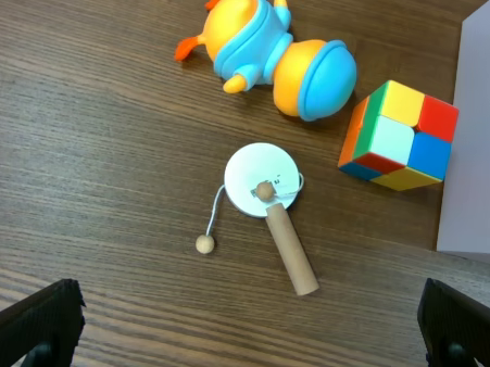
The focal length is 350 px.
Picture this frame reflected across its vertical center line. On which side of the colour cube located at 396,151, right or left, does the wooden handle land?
right

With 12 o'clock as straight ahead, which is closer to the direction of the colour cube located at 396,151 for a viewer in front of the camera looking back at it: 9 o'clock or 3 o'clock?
9 o'clock

